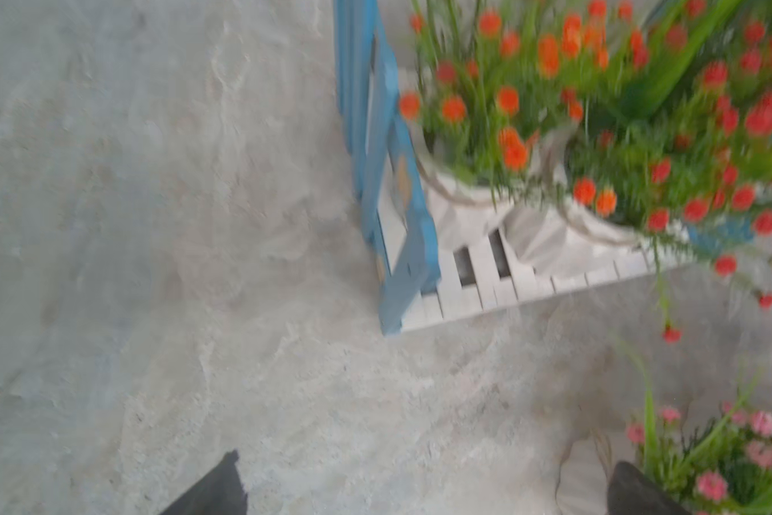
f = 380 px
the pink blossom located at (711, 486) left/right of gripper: right
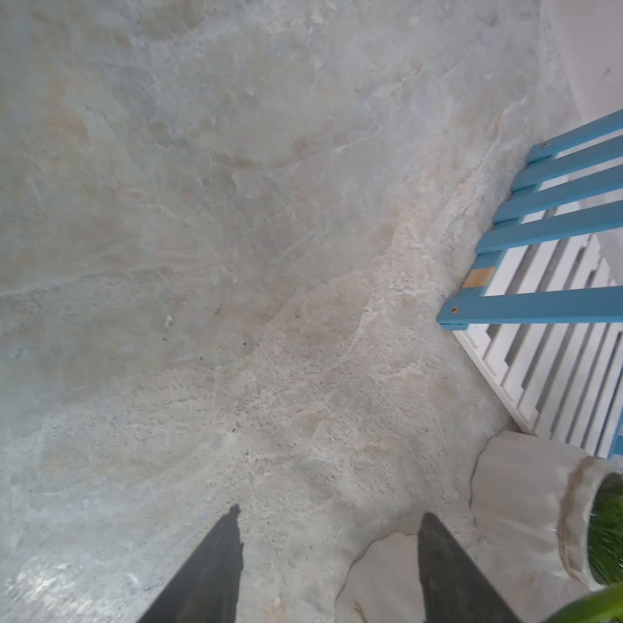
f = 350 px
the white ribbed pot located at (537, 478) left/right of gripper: right
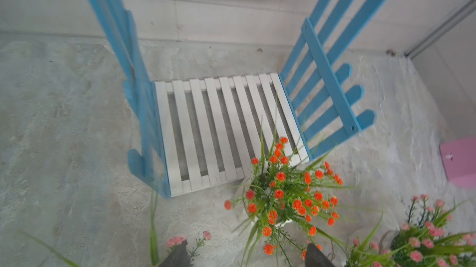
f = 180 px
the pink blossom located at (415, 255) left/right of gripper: right
